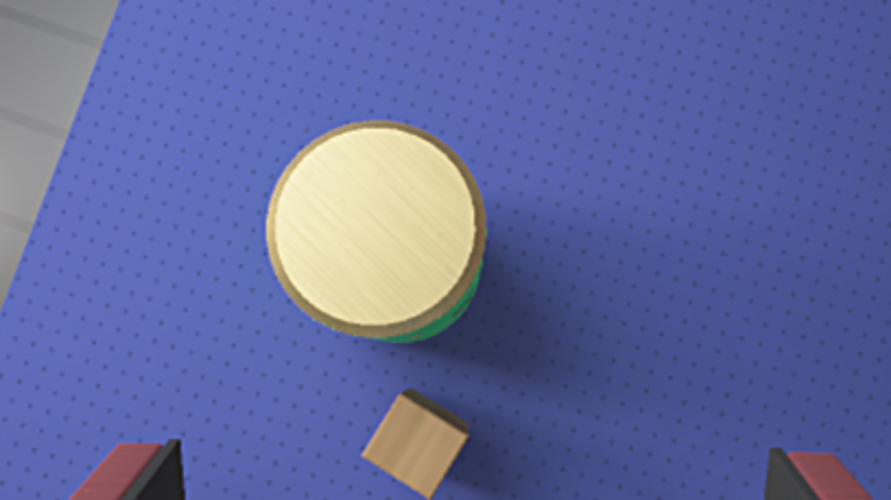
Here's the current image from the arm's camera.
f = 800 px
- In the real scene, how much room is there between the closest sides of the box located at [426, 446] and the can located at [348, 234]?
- ~2 cm.
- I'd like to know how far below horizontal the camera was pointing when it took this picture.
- ~82 degrees.
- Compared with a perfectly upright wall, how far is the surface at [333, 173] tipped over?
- ~90 degrees.
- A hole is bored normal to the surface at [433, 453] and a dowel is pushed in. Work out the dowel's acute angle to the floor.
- ~90 degrees.
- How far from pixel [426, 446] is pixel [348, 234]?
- ~9 cm.
